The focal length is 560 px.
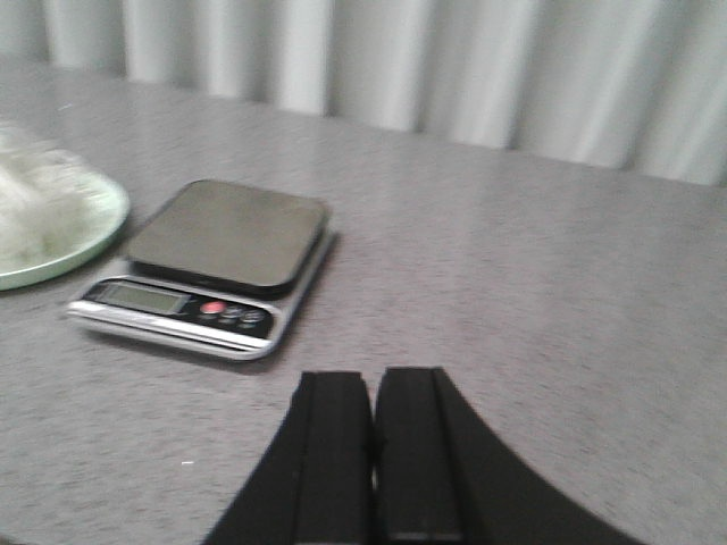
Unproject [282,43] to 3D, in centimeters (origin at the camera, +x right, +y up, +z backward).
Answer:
(-11.0, 30.5, -79.6)

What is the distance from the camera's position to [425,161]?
71.5 cm

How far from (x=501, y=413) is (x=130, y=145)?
520mm

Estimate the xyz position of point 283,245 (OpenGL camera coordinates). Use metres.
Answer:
(-0.062, 0.011, -0.450)

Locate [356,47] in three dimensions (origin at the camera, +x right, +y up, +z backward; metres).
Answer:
(-0.005, 0.294, -0.779)

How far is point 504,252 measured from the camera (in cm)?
54.9

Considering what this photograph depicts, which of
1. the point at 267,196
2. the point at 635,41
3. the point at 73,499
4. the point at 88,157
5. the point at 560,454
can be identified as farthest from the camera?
the point at 635,41

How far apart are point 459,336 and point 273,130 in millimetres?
436

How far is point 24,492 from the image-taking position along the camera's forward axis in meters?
0.295

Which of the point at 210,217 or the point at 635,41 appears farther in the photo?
the point at 635,41

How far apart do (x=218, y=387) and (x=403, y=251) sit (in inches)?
9.09

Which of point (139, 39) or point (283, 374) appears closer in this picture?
point (283, 374)

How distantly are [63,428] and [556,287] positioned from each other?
399 millimetres

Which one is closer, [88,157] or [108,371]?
[108,371]

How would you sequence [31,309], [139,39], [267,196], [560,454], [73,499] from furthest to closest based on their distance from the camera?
[139,39] > [267,196] > [31,309] > [560,454] > [73,499]

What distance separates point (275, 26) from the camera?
79.6 cm

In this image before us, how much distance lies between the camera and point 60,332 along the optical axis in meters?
0.395

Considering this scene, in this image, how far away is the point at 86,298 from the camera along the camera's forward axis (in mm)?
396

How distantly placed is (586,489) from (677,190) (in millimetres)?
523

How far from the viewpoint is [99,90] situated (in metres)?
0.802

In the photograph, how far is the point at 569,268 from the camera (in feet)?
1.756

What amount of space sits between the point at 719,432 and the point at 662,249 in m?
0.252

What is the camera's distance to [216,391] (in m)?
0.364
